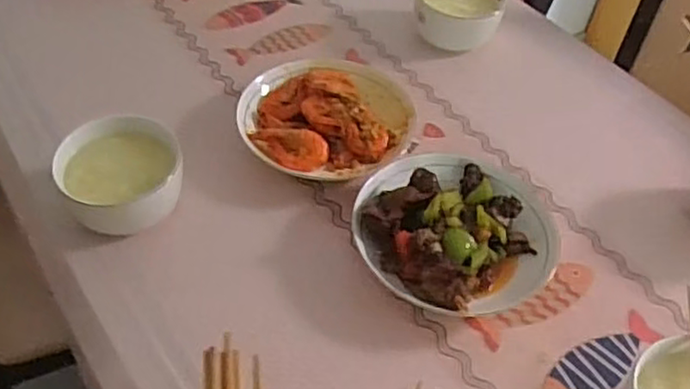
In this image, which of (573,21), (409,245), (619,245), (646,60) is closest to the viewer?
(409,245)

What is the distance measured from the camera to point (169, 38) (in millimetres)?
894

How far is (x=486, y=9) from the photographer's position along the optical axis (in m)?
0.91

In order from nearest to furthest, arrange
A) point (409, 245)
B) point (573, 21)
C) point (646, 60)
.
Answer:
point (409, 245) → point (646, 60) → point (573, 21)

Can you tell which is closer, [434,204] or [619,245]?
[434,204]

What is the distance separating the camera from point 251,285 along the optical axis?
666 millimetres

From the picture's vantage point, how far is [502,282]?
0.67 meters

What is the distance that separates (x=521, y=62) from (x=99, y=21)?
56.0 centimetres

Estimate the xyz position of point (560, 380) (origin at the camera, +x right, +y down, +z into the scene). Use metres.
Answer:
(0.195, 0.168, 0.610)

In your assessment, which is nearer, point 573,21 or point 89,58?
point 89,58

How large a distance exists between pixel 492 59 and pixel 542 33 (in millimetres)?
94

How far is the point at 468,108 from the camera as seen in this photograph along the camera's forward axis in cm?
84.4

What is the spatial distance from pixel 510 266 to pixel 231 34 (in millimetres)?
498

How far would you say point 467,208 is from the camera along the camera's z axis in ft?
2.22

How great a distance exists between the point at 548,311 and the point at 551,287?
29mm

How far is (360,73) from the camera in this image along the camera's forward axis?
2.784 feet

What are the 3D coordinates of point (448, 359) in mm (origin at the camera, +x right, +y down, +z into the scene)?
(94, 149, 610)

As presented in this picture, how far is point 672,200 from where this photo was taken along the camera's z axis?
738 millimetres

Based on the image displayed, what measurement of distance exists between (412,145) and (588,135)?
20.9 cm

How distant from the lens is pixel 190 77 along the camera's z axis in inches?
33.48

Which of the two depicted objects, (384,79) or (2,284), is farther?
(2,284)

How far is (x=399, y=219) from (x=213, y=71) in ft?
1.15

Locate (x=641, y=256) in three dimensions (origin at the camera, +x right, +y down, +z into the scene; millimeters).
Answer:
(321, 68, 731)
